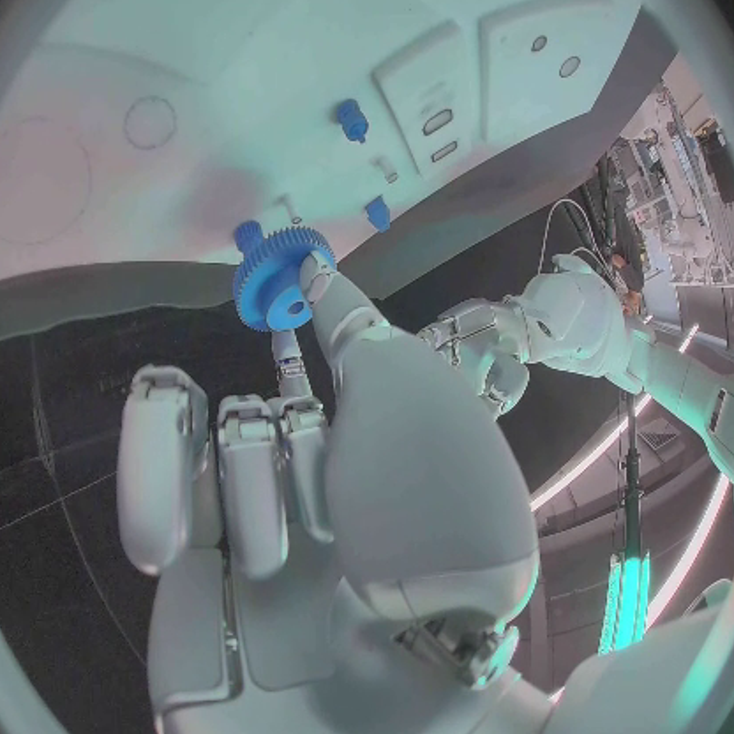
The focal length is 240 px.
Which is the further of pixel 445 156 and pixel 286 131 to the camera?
pixel 445 156

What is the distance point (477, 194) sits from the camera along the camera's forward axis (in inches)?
11.51

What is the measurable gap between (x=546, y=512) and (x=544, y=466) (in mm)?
2360

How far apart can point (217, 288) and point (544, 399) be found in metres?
1.29

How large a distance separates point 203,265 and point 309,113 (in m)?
0.14

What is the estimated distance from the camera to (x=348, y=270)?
379 mm

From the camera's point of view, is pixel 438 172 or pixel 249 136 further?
pixel 438 172

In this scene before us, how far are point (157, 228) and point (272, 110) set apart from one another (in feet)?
0.30

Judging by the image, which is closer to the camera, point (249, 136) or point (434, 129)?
point (249, 136)

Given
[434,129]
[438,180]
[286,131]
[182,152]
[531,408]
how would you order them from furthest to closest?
[531,408] → [438,180] → [434,129] → [286,131] → [182,152]

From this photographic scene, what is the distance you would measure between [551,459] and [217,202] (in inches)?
59.11

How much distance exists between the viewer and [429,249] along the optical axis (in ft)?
1.56

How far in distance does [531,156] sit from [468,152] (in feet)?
0.45

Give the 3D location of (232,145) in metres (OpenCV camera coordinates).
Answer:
(-0.070, -0.094, 0.092)

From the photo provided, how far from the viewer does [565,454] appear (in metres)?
1.02

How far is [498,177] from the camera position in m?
0.26

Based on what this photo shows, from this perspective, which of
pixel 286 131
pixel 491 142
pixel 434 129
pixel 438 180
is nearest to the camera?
pixel 286 131

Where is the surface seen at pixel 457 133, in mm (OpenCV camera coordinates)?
(76, -152, 151)

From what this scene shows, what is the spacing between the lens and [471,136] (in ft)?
0.53

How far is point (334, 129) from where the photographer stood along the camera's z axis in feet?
0.39

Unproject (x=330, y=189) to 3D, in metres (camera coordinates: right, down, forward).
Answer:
(-0.028, -0.116, 0.173)

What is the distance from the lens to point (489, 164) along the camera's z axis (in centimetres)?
21.9

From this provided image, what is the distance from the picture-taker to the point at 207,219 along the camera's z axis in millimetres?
128
